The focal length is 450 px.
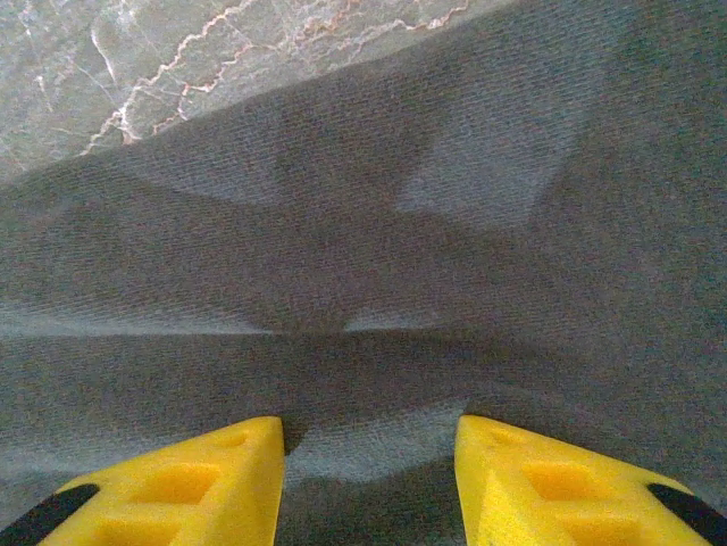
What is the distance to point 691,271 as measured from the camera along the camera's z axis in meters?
0.096

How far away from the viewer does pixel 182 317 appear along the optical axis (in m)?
0.106

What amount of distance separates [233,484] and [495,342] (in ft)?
0.203

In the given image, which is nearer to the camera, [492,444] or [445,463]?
[492,444]

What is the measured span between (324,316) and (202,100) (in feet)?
0.190

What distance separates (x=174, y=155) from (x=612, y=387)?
4.47 inches

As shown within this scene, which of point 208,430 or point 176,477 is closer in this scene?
point 176,477

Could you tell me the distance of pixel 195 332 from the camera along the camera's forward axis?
0.357 feet

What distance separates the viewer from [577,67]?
0.092 m

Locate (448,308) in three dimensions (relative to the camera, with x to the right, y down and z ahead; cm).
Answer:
(1.8, 0.9, 10.0)

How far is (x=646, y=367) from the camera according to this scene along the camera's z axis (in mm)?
98

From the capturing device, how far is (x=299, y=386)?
105mm

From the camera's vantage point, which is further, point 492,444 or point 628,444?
point 628,444

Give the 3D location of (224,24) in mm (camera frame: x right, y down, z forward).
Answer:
(-33, -56, 100)

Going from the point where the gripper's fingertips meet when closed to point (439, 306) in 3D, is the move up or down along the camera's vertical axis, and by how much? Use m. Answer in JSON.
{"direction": "up", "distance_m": 0.027}

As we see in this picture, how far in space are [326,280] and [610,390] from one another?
2.71 inches

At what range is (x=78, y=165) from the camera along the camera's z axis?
107 millimetres

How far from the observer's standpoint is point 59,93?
107mm

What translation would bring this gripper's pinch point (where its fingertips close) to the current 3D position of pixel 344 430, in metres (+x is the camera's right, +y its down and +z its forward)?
(-0.006, 0.002, 0.010)

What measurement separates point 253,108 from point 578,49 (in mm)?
70

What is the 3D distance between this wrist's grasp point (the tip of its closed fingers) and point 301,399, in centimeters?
2.0

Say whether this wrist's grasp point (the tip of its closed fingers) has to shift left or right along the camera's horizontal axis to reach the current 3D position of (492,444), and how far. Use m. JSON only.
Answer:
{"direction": "right", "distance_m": 0.021}

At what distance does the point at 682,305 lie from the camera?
9.7 centimetres

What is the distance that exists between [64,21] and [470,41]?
0.095 meters

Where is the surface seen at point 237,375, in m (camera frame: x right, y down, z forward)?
(-0.032, 0.026, 0.108)
